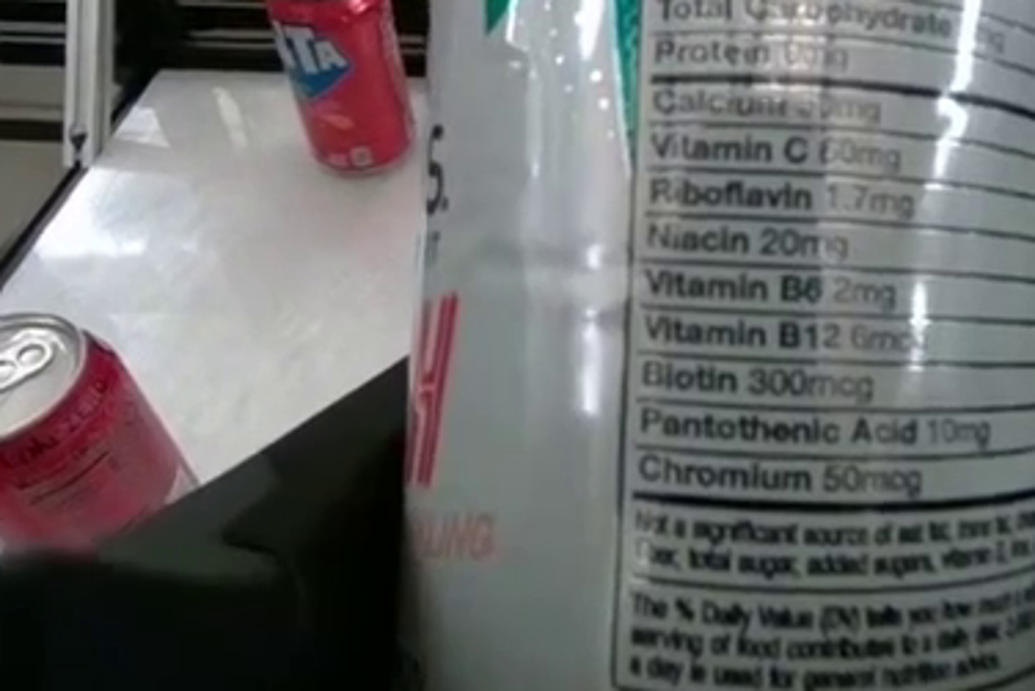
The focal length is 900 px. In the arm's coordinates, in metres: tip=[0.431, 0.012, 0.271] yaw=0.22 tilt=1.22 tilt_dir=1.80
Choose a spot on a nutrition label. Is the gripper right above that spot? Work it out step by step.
Nutrition label: pixel (843, 301)
Going straight down, the gripper lands at: (697, 396)
Error right in the picture ≈ 0.007 m
Error up in the picture ≈ -0.023 m, ignoring height (the point only appears above the landing spot because of the viewpoint)
Picture right, in the arm's axes = (cos(yaw), sin(yaw)) = (cos(0.22), sin(0.22)) = (0.976, 0.218)
Picture up, in the arm's axes = (-sin(yaw), cos(yaw)) = (-0.218, 0.976)
Move = error right × picture right + error up × picture up = 0.007 × (0.976, 0.218) + (-0.023) × (-0.218, 0.976) = (0.012, -0.021) m
Goal = tip + move = (0.431, 0.012) + (0.012, -0.021) = (0.443, -0.009) m
Length of the move = √(0.012² + (-0.021)²) = 0.024 m
Lined up (within 0.02 m)? 0.024 ≥ 0.02, so no
